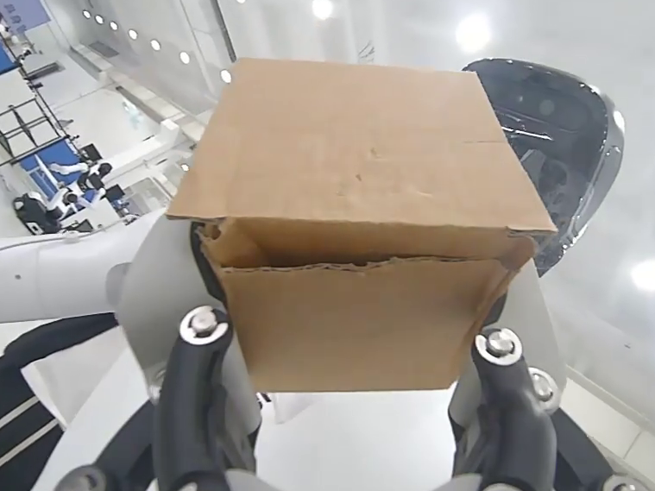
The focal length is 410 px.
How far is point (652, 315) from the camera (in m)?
6.745
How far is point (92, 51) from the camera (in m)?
7.421
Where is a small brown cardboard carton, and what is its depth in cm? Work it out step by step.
Position in the image: (368, 209)
Edge pixels: (204, 225), (552, 225)
Span in the image = 552 − 204 = 348 px
Actual span ≈ 7.7 cm
Distance from the camera = focal length × actual span / span in the image = 410 × 7.7 / 348 = 9.1 cm
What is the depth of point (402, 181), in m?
0.097
